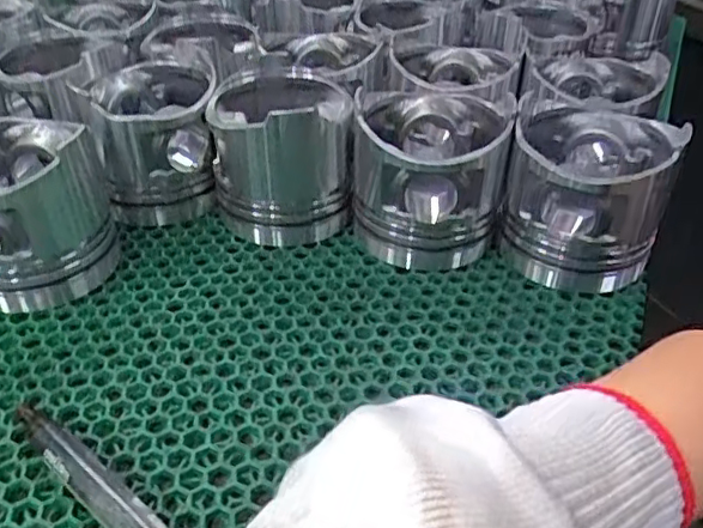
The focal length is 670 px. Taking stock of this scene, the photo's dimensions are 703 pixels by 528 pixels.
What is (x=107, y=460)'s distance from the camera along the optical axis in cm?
29.7

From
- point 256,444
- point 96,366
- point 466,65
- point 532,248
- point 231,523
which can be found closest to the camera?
point 231,523

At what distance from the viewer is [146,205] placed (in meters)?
0.430

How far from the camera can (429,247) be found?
0.390m

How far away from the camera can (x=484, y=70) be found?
1.565 feet

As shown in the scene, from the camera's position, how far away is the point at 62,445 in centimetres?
28.4

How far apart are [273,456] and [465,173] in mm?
176

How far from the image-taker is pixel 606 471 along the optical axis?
0.627 feet

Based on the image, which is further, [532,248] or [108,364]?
[532,248]

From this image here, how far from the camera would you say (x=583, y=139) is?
1.330ft

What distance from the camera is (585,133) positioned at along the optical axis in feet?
1.315

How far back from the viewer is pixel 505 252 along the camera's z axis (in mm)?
403

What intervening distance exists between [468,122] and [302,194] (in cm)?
11.1

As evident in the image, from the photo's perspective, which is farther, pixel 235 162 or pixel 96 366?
pixel 235 162

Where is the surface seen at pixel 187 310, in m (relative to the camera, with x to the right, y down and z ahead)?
(-0.091, 0.026, 0.373)

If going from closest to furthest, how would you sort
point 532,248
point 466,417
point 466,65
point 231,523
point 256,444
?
1. point 466,417
2. point 231,523
3. point 256,444
4. point 532,248
5. point 466,65

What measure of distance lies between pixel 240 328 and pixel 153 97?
187mm

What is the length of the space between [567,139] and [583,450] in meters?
0.255

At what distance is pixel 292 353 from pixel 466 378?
89mm

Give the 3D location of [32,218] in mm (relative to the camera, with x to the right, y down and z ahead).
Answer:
(-170, -24, 361)

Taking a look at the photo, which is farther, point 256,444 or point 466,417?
point 256,444

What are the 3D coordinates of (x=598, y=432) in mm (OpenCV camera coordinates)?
(74, 51, 203)

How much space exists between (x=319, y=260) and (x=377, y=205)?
0.050 meters
